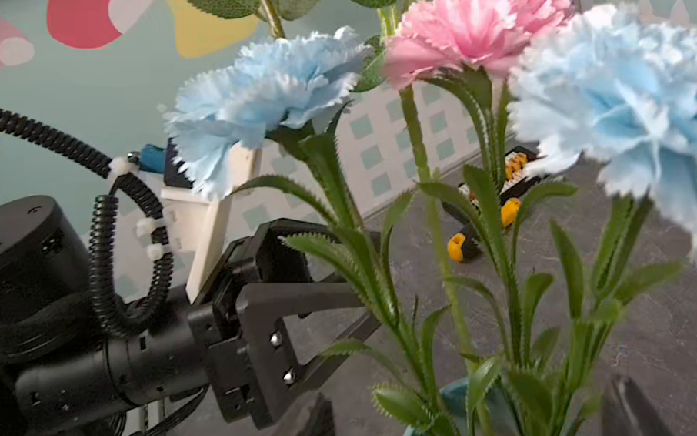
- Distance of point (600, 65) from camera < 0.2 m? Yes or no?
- Yes.
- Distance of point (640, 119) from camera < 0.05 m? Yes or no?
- No.
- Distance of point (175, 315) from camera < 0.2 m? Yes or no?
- No.
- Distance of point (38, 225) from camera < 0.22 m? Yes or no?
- No.
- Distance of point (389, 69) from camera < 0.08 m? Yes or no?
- No.
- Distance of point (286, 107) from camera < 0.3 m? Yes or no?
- Yes.
